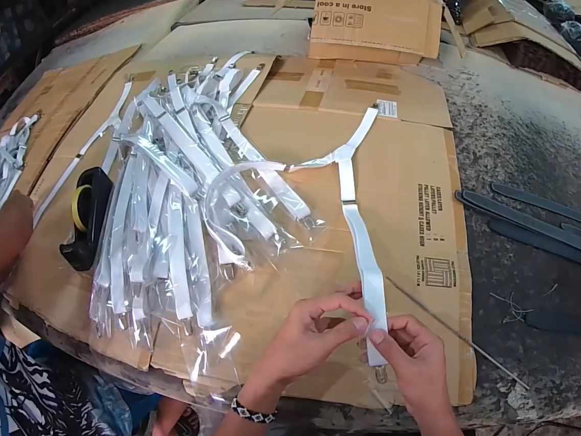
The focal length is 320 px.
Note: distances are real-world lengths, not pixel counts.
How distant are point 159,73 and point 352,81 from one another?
628 millimetres

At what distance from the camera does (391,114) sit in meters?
0.71

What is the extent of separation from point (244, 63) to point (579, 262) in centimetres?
99.8

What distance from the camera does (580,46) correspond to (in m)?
1.06

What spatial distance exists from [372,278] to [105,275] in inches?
17.64

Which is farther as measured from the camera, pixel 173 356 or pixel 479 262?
pixel 479 262

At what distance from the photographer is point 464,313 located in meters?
0.44

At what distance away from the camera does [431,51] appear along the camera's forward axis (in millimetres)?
698

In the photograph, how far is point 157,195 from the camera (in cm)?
57.0

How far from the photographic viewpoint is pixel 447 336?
424 millimetres

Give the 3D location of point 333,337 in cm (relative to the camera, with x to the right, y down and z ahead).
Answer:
(4.1, 12.4, 30.8)

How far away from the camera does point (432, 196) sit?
0.58 m

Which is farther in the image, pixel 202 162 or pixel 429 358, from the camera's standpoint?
pixel 202 162

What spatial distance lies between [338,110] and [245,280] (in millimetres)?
458

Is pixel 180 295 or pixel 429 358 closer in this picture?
pixel 429 358

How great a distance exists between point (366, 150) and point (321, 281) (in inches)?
12.00

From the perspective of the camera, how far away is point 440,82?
81.5 cm

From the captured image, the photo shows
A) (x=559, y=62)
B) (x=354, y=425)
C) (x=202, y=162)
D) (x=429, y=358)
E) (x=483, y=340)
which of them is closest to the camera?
(x=429, y=358)

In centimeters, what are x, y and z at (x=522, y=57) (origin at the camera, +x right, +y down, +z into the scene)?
(85.2, -68.5, 87.9)

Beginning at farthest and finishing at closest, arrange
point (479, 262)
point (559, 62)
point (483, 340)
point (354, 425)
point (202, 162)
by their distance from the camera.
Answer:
1. point (559, 62)
2. point (202, 162)
3. point (479, 262)
4. point (483, 340)
5. point (354, 425)

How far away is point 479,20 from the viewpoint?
40.15 inches

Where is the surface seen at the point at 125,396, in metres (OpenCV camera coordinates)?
(-0.362, 0.329, 0.496)

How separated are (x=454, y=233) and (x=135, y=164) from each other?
0.65 metres
